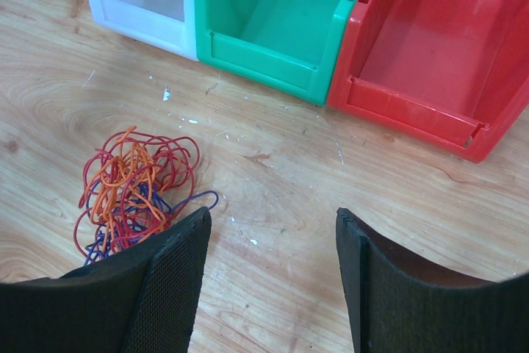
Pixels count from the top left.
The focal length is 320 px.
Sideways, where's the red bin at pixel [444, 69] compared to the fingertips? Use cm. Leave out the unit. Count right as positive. 13.9
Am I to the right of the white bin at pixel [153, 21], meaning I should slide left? Yep.
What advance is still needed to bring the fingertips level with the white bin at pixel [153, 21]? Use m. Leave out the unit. 0.200
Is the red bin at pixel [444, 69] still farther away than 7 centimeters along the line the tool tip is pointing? Yep.
